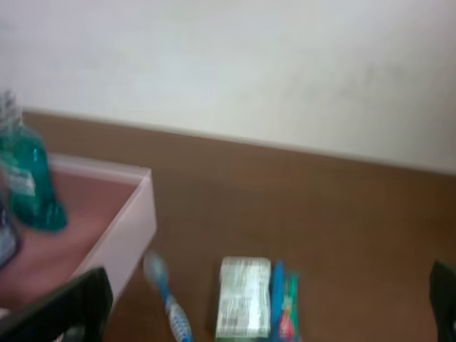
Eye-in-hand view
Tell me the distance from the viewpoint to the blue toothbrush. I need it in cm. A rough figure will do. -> 34
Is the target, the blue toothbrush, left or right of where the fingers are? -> left
